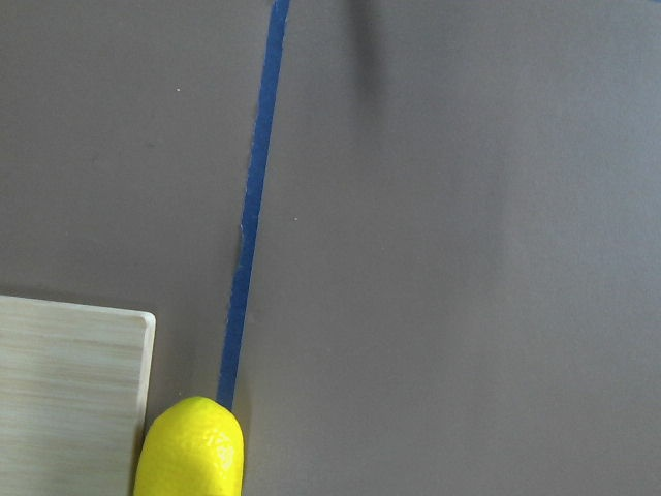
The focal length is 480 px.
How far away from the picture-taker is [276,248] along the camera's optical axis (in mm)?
280

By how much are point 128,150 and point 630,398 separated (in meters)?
0.34

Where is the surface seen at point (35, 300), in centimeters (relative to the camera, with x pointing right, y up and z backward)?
(-16.5, -3.0, -26.6)

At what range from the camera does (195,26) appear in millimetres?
280

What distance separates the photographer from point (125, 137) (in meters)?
0.28

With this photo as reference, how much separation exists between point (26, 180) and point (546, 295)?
1.028ft

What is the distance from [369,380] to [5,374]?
0.20 metres

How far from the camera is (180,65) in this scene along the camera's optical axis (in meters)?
0.28

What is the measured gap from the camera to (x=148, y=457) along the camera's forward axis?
0.24m

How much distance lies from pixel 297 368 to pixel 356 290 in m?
0.06

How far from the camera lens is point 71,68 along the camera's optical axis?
10.88 inches

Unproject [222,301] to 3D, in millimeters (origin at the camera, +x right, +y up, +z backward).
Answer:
(-64, -32, -278)

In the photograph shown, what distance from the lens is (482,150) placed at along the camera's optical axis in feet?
0.94

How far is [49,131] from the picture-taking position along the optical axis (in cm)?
27.5

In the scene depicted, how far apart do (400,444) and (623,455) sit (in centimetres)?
13.8

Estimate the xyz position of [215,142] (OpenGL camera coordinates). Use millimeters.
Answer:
(-68, 61, -280)

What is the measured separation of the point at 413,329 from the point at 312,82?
15.8 centimetres

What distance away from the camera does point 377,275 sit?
0.929ft
